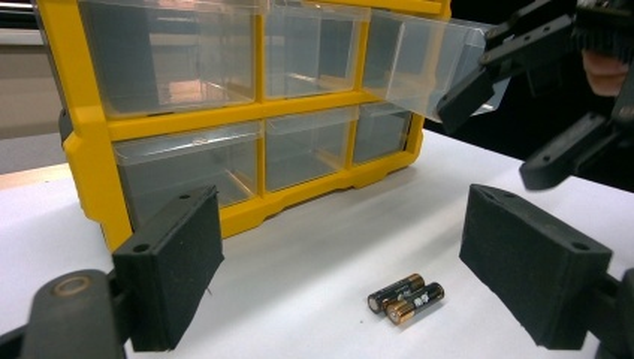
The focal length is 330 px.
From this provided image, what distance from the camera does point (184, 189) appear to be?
0.273 m

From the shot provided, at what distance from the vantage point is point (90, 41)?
0.193m

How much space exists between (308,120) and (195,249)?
0.242 m

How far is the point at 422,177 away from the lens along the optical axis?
0.458 m

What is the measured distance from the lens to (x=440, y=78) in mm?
277

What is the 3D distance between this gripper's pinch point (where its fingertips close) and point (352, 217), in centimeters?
24.2

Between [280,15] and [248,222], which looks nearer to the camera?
[280,15]

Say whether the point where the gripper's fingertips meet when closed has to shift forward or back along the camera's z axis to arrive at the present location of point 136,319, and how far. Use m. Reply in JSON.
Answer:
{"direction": "back", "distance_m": 0.045}

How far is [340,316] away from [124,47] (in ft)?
0.762

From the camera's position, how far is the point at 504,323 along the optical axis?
0.797ft

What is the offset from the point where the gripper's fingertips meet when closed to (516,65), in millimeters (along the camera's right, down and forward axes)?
(115, -79, 88)

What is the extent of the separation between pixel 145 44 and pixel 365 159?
27.3 cm

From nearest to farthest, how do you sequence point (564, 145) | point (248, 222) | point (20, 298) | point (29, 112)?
point (564, 145), point (20, 298), point (248, 222), point (29, 112)

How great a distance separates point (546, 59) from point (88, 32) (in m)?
0.272

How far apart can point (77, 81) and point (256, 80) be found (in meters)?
0.125

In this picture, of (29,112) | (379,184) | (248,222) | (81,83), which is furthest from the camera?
(29,112)

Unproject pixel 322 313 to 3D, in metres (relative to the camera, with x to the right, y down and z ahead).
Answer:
(0.004, 0.097, 0.236)

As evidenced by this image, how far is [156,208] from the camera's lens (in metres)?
0.263

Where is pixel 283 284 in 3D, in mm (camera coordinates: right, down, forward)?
(-27, 83, 256)

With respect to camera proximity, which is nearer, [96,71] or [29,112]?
[96,71]

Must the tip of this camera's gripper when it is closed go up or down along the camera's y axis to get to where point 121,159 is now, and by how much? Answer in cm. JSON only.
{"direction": "up", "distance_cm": 2.1}

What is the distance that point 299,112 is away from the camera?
30.5 centimetres

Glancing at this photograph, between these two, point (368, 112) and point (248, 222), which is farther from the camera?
point (368, 112)

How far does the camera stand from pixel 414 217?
36.3 centimetres

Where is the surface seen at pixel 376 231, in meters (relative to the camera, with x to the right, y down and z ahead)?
(0.061, 0.053, 0.335)

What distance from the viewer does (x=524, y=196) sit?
1.393ft

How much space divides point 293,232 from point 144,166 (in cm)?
14.4
